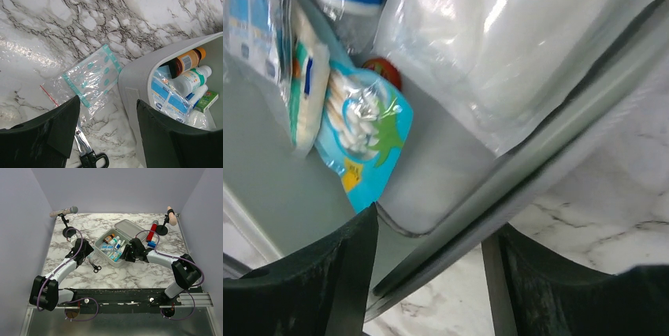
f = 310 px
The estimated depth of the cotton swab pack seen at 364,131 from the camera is 6.4 inches.
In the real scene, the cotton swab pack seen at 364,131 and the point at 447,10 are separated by 2.9 inches, point to point.
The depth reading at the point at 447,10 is 4.6 inches.
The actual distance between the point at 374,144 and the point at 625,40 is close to 4.7 inches.
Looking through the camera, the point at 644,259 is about 5.7 inches away.
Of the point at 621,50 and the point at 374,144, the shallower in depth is the point at 621,50.
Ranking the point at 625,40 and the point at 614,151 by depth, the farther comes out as the point at 614,151.
